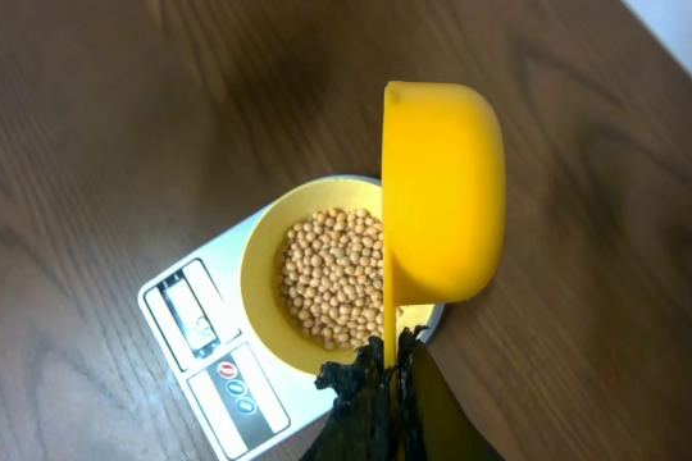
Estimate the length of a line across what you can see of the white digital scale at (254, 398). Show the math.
True size ≈ 15.1 cm
Edges: (199, 248), (293, 432)
Size in pixels = √((293 − 199)² + (432 − 248)²) = 207 px
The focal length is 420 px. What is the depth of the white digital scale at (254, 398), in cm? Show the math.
Distance = focal length × true size / size in pixels = 420 × 15.1 / 207 = 30.6 cm
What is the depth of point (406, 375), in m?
0.079
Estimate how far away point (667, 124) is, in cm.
34.8
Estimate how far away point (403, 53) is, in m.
0.364
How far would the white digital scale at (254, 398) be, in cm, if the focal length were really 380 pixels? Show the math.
Distance = focal length × true size / size in pixels = 380 × 15.1 / 207 = 27.7 cm
